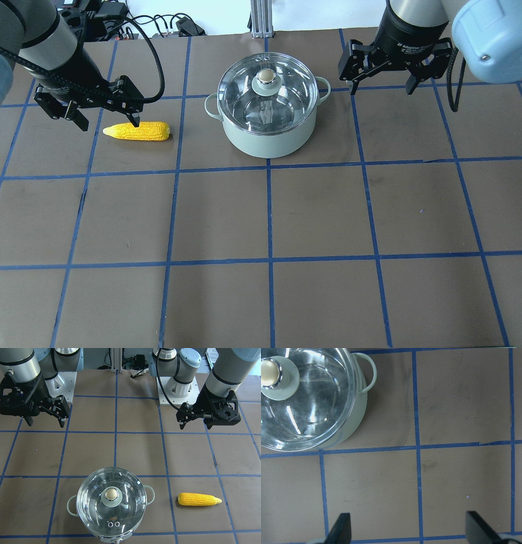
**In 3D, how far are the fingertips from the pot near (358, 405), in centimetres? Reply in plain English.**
Looks like 26.0 cm.

